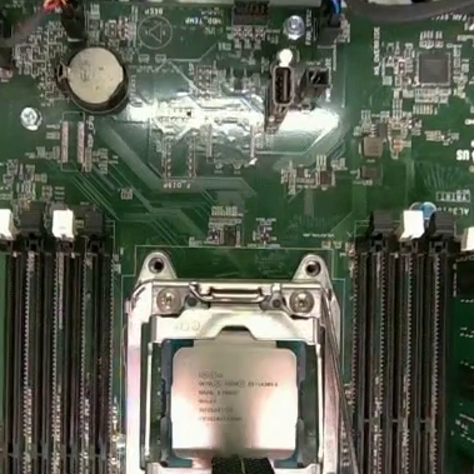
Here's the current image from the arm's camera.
- Width of the chip at (432, 64) please. [cm] Just the number.
= 1.2
- Where along the depth axis is the green motherboard at (443, 118), counting from the camera? [cm] Just the number.
= 18.0
